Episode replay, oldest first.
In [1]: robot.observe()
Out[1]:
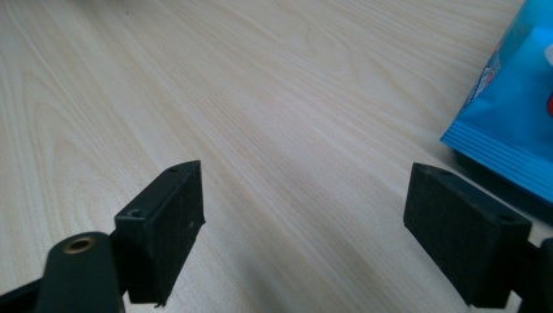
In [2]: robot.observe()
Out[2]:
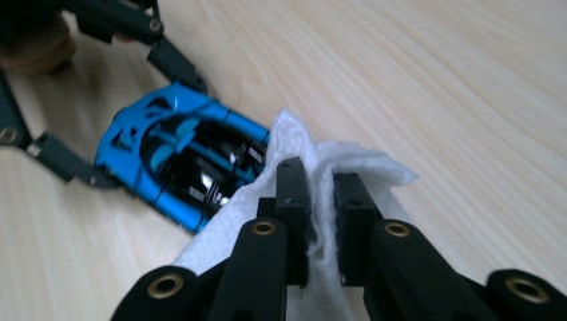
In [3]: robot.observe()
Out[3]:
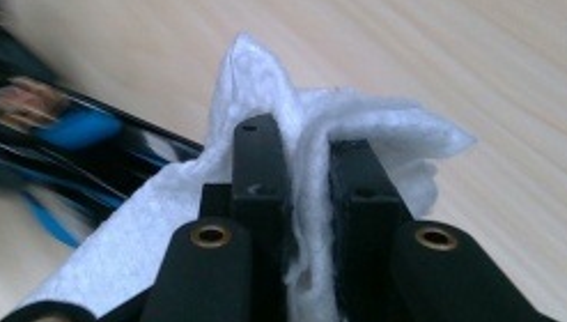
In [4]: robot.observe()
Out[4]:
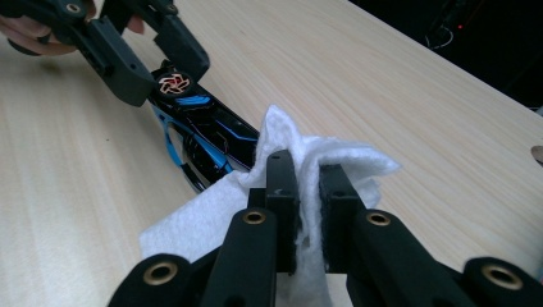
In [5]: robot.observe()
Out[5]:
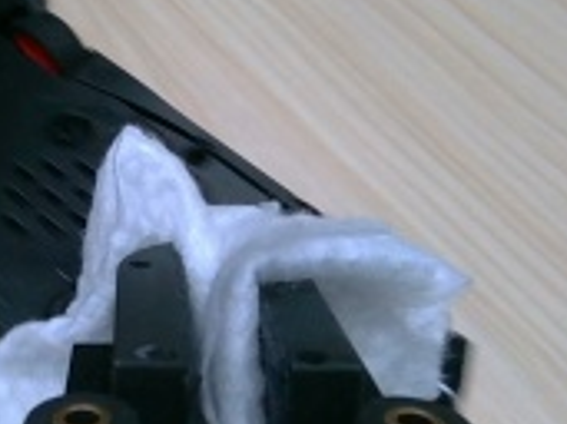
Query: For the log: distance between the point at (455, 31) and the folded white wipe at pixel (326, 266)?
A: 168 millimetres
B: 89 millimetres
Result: A
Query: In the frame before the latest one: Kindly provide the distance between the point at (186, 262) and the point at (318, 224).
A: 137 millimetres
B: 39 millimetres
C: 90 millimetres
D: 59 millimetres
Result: B
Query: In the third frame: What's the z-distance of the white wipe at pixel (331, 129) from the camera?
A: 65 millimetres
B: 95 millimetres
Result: B
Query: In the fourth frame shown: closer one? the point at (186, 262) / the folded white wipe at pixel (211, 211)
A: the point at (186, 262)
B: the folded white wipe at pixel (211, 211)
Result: A
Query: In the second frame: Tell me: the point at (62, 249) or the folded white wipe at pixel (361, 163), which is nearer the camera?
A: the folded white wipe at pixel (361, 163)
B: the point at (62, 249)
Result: A
